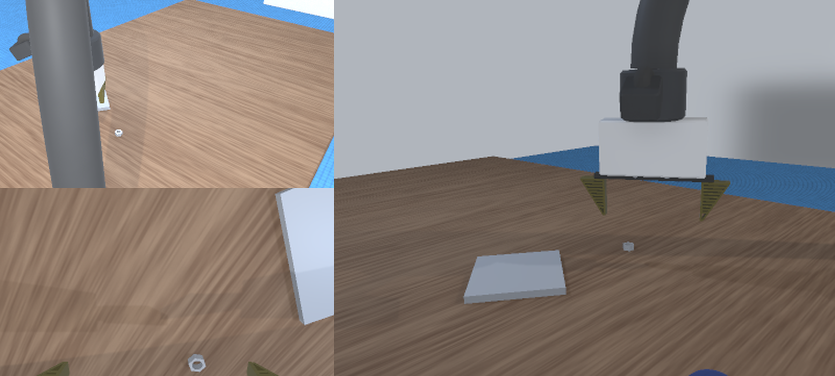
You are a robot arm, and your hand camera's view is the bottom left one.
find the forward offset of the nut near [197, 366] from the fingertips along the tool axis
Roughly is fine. roughly 6cm
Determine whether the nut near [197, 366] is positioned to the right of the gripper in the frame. yep
